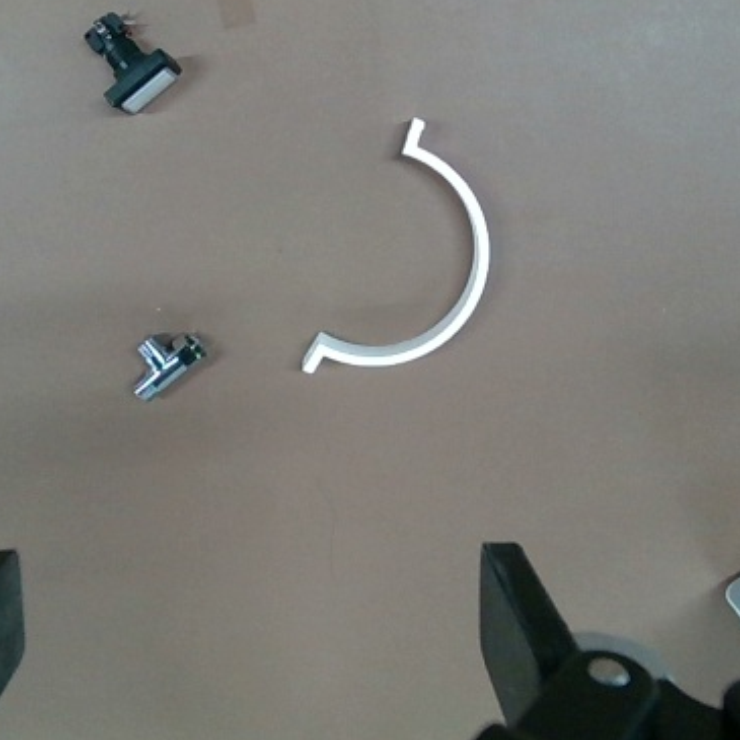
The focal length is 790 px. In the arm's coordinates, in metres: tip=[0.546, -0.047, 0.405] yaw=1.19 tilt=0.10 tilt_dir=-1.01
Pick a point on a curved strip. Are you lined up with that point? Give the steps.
Curved strip: pixel (359, 355)
Going straight down, the gripper lands at: (322, 260)
Gap right in the image ≈ 0.027 m
Gap up in the image ≈ -0.067 m
Image right, in the arm's axes = (cos(yaw), sin(yaw)) = (cos(1.19), sin(1.19)) = (0.372, 0.928)
Image up, in the arm's axes = (-sin(yaw), cos(yaw)) = (-0.928, 0.372)
Move = gap right * image right + gap up * image up = 0.027 * (0.372, 0.928) + (-0.067) * (-0.928, 0.372) = (0.072, 0.000) m
New position = tip + move = (0.546, -0.047) + (0.072, 0.000) = (0.618, -0.047) m
Distance to move = sqrt(0.072^2 + 0.000^2) = 0.072 m
Lined up (within 0.02 m)? 0.072 >= 0.02, so no
